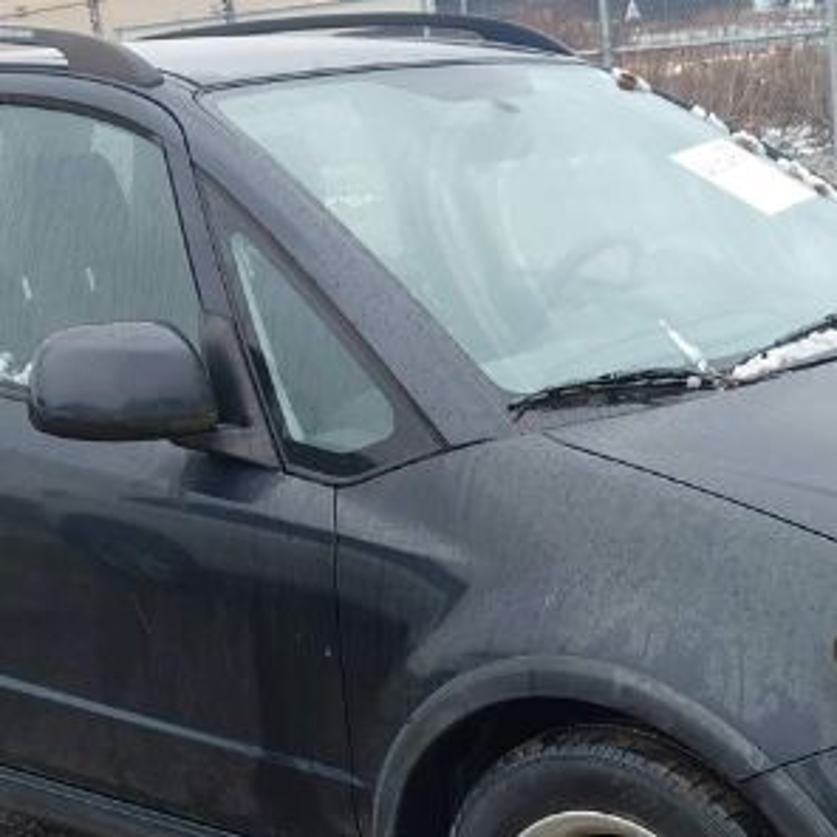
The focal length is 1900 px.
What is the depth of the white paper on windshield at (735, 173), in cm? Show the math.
Opposite edges: (671, 156), (818, 197)
Real span ≈ 32.1 cm
Span in the image = √((818 − 671)² + (197 − 156)²) = 153 px
Distance = focal length × real span / span in the image = 1900 × 32.1 / 153 = 398.6 cm
